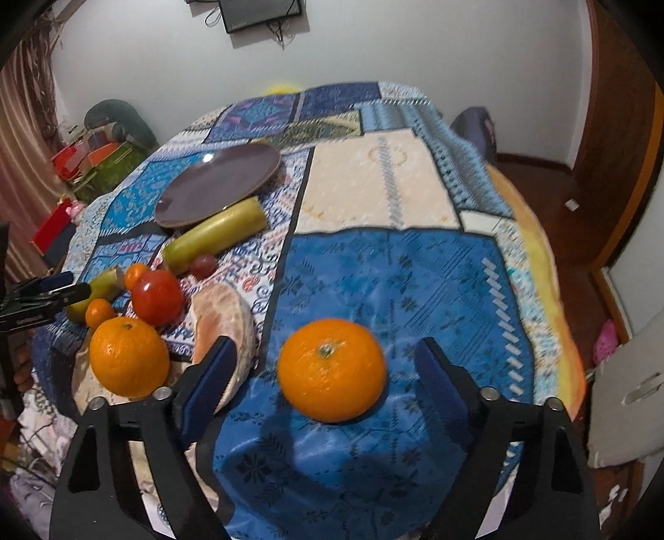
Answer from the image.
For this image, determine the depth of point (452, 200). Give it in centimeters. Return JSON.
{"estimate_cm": 24.6}
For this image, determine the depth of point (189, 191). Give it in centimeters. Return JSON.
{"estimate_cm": 33.6}
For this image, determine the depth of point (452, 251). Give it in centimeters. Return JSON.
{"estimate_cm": 20.5}
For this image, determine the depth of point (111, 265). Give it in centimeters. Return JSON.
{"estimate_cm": 26.7}
